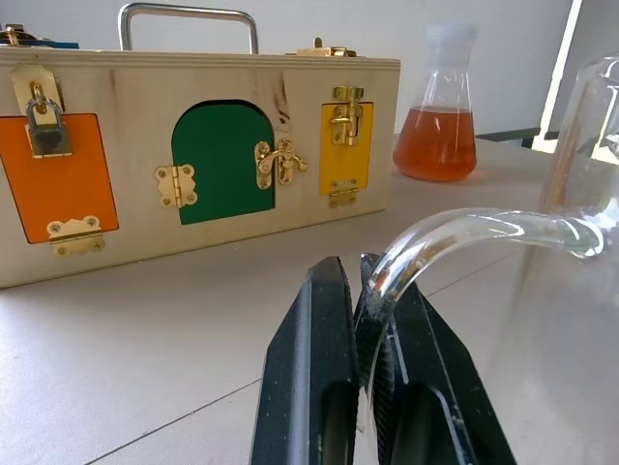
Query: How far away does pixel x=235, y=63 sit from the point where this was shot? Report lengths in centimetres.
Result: 23.1 centimetres.
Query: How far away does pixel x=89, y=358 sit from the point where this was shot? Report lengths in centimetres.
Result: 17.5 centimetres.
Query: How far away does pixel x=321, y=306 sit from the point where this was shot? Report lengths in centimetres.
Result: 7.0 centimetres.
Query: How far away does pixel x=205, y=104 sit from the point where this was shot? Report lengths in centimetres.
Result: 23.1 centimetres.
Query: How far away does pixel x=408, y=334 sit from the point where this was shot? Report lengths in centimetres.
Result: 6.6 centimetres.
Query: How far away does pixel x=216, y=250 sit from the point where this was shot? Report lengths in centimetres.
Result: 26.9 centimetres.
